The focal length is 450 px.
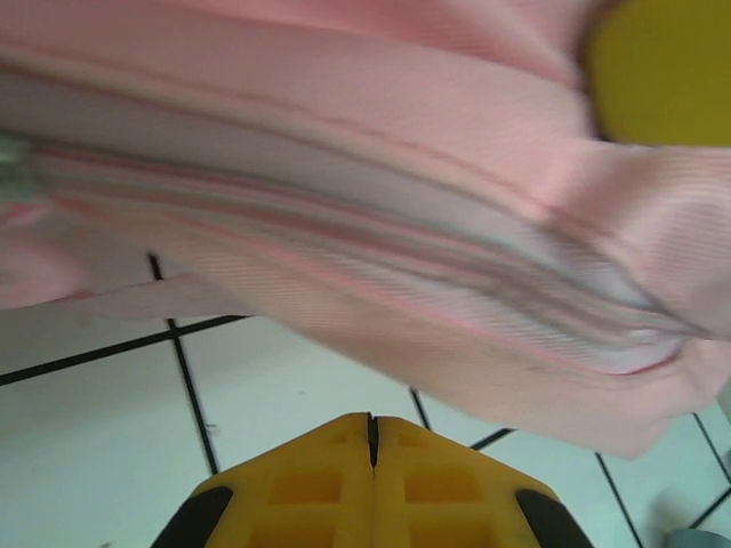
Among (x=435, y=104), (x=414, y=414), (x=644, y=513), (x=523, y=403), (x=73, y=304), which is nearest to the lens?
(x=435, y=104)

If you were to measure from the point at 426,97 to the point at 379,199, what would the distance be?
1.4 cm

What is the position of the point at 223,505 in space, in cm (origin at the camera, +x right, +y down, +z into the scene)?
(-1.9, 3.1, 6.1)

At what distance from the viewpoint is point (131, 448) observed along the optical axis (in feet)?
0.57

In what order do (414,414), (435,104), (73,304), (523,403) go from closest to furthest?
(435,104) < (523,403) < (73,304) < (414,414)

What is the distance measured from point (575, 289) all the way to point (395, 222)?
27 millimetres

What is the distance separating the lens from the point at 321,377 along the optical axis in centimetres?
21.2

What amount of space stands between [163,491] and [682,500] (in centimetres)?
29.6

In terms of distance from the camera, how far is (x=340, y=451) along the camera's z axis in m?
0.07

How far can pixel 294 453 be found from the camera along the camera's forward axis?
0.07 m

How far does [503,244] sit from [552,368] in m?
0.03

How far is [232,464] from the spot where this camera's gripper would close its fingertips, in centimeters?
11.5

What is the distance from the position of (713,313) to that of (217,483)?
0.250 ft

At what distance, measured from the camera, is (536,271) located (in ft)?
0.21

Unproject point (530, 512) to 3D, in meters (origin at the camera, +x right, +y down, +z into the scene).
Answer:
(0.022, 0.031, 0.059)

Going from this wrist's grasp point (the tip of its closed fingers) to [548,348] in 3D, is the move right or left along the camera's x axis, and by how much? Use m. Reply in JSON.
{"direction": "right", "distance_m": 0.027}

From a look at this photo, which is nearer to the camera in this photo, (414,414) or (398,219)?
(398,219)

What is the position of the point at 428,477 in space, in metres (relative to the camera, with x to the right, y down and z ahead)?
(0.011, 0.032, 0.072)

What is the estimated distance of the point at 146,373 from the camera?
18.4 centimetres

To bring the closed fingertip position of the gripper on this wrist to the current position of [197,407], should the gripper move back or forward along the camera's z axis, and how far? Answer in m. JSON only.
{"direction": "forward", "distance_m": 0.093}

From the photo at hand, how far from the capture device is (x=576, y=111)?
58 mm

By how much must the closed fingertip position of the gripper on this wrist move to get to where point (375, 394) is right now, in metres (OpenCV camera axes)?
(0.004, 0.023, 0.126)

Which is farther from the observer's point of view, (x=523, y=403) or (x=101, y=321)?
(x=101, y=321)

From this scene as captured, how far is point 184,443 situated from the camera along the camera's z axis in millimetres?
180

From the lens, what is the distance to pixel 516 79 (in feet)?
0.18

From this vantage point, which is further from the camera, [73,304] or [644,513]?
[644,513]
